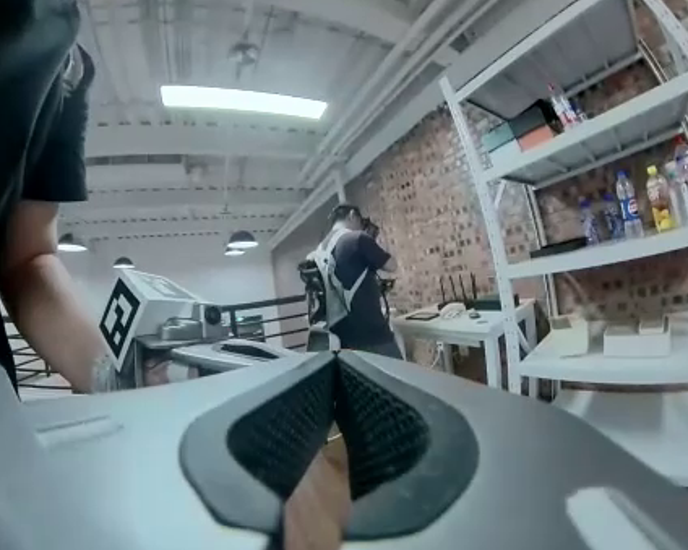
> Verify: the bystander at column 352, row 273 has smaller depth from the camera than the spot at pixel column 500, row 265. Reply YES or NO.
NO
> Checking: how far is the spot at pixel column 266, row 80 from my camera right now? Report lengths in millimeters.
1787 millimeters
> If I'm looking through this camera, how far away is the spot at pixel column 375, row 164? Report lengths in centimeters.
253.3 centimeters
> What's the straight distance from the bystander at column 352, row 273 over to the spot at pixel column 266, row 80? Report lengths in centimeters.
202.1 centimeters
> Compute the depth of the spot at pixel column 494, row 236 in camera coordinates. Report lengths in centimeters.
92.1 centimeters
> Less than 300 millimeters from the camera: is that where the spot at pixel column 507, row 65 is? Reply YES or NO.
NO
